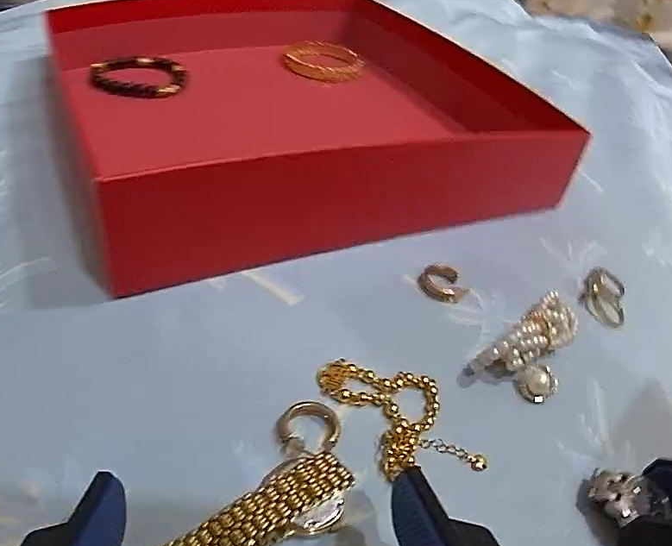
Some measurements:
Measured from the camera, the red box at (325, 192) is 18.8cm away.
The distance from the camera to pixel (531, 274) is 23.0cm.
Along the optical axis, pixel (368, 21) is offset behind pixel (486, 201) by 14.2cm.
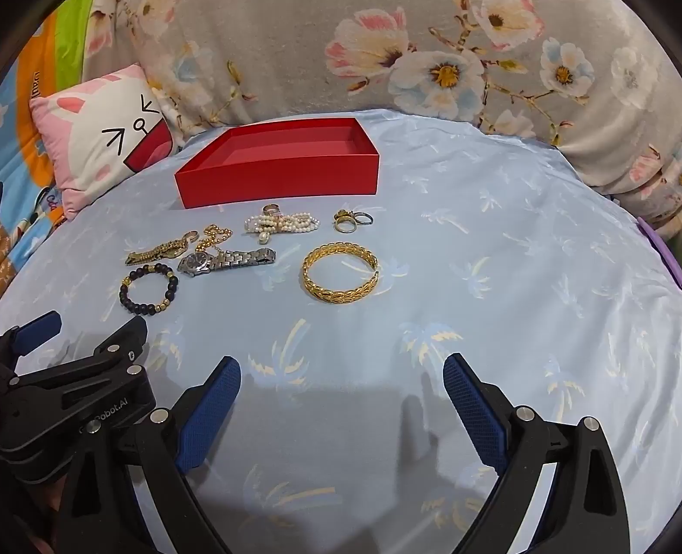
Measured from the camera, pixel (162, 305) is 17.0cm away.
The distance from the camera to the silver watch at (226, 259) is 20.3cm.
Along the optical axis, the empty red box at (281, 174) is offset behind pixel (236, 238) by 3.7cm.
